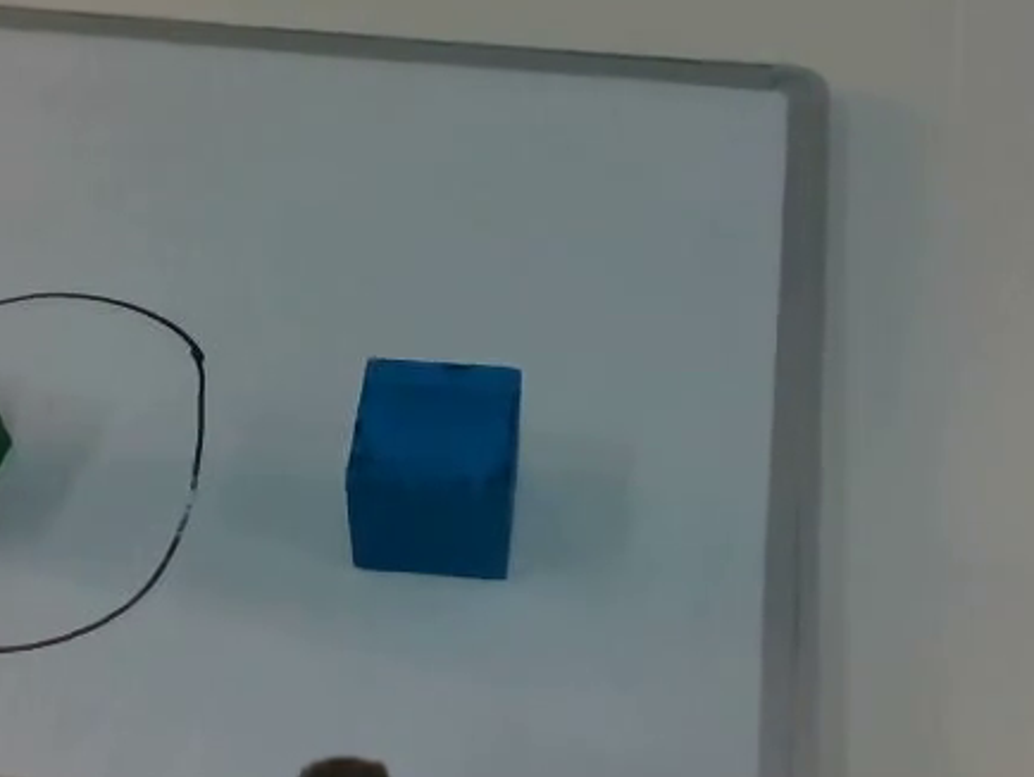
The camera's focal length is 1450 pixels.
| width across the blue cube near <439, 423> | 5.0 cm |
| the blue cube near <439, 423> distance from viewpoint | 44.5 cm |
